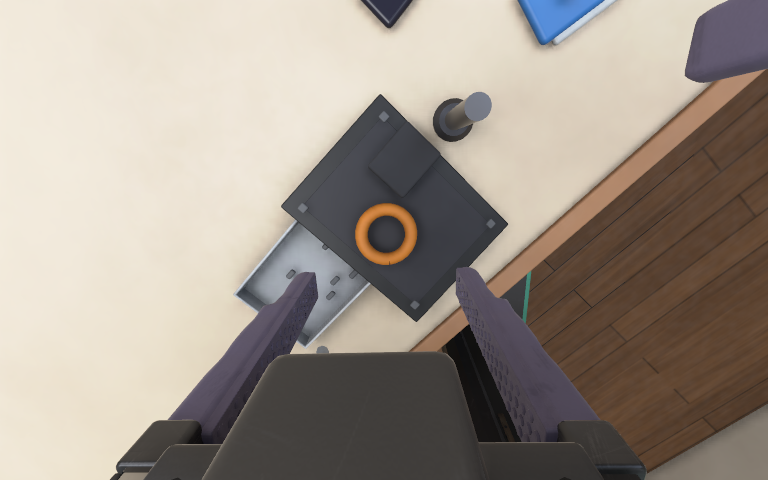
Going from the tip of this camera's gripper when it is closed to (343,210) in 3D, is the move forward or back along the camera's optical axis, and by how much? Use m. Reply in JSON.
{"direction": "forward", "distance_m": 0.104}

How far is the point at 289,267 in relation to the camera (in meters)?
0.312

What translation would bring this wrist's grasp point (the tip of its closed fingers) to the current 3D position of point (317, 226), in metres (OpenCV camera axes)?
(-0.065, -0.038, 0.105)

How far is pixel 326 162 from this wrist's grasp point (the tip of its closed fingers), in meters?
0.148

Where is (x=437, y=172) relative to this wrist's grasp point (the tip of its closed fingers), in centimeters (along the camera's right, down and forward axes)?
(5.0, -9.0, 10.7)

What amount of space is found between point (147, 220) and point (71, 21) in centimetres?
18.2

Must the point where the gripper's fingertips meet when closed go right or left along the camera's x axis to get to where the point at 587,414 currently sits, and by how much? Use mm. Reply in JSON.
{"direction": "right", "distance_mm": 49}

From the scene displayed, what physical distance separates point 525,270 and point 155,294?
1.368ft

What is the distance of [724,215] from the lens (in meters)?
1.054

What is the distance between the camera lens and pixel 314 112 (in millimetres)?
269

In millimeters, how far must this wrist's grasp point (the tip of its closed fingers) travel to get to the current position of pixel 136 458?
120

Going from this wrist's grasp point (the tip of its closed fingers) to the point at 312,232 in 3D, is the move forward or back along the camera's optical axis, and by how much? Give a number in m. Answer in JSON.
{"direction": "forward", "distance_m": 0.106}

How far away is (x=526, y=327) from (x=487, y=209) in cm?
19.9

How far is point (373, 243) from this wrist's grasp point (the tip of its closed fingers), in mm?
114

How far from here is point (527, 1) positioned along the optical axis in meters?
0.232

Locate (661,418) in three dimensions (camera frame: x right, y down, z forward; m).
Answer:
(1.296, 0.834, 1.330)

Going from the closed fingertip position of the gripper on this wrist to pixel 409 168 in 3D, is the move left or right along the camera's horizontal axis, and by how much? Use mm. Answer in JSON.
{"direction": "right", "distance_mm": 22}

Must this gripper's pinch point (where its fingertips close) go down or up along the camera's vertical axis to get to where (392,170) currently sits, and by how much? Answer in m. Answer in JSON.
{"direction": "up", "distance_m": 0.088}

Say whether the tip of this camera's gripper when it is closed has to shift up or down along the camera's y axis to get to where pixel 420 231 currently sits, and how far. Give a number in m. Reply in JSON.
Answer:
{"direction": "up", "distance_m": 0.033}

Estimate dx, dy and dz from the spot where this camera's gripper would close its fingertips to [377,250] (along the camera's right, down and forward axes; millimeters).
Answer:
(-7, -15, 113)
